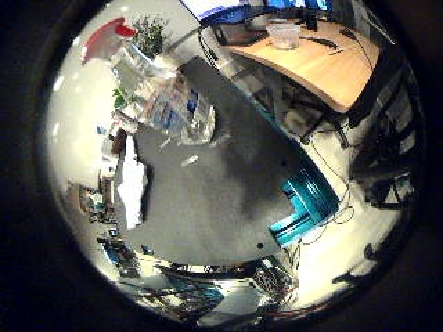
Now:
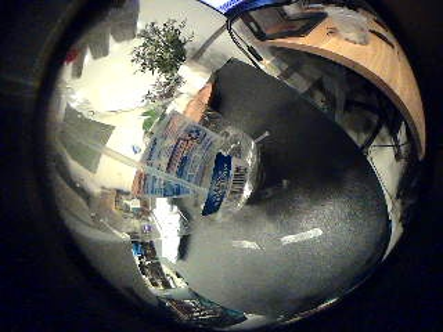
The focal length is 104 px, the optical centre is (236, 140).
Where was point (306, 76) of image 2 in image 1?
[261, 79]
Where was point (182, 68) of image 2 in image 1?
[157, 58]
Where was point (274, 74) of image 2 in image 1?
[231, 74]
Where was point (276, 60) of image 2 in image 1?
[233, 62]
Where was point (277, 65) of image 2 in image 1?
[234, 67]
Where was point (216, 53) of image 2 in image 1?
[186, 50]
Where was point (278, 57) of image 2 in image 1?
[237, 60]
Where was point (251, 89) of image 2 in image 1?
[203, 78]
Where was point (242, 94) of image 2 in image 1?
[198, 81]
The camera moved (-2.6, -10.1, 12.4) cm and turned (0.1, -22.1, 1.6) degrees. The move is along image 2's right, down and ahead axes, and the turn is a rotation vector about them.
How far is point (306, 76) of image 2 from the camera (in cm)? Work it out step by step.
Match in image 1: (261, 79)
Lens distortion: too large to triangulate
Depth by eye ~ 64.4 cm
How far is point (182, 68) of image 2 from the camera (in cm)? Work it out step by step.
Match in image 1: (157, 58)
Lens distortion: too large to triangulate
Depth by eye ~ 31.7 cm
